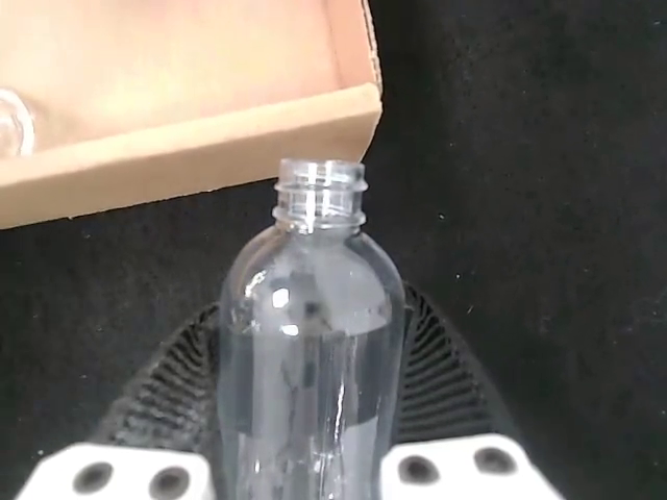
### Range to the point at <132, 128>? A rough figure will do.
6 inches

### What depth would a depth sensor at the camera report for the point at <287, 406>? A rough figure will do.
4 inches

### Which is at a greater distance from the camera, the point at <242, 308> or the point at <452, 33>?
the point at <452, 33>

